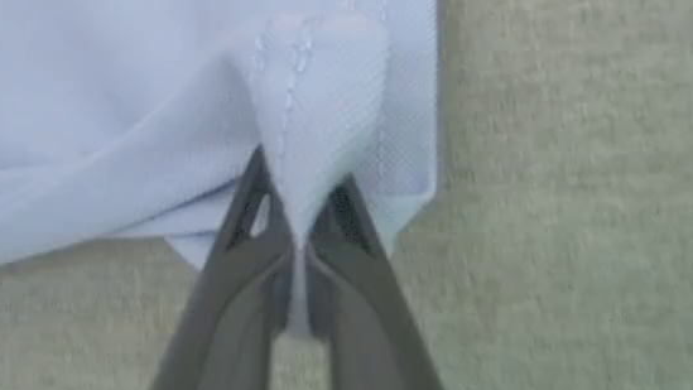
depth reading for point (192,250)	14 cm.
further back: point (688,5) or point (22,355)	Point (22,355).
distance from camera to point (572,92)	12 cm.
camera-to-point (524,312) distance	13 cm.
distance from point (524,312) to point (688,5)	6 cm.
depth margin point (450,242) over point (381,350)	6 cm.
